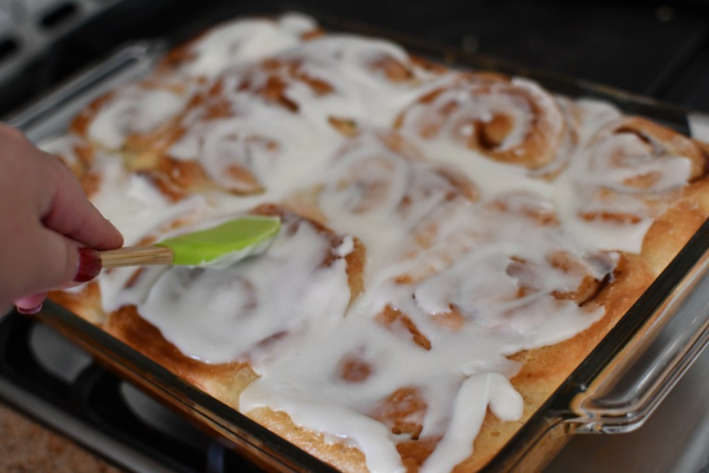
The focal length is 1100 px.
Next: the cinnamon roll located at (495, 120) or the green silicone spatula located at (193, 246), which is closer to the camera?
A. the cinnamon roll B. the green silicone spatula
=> B.
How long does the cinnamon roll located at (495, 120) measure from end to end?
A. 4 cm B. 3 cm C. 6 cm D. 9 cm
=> D.
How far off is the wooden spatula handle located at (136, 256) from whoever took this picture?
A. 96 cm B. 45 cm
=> B.
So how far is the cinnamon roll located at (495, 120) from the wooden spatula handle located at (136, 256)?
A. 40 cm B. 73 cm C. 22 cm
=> C.
